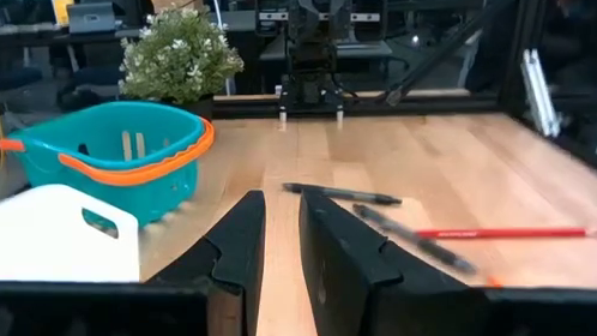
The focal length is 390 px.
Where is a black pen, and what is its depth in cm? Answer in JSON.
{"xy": [438, 251], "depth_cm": 35.2}
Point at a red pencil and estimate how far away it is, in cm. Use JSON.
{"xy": [558, 232], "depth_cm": 37.5}
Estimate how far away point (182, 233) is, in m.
0.42
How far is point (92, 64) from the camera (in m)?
3.38
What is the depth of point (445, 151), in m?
0.56
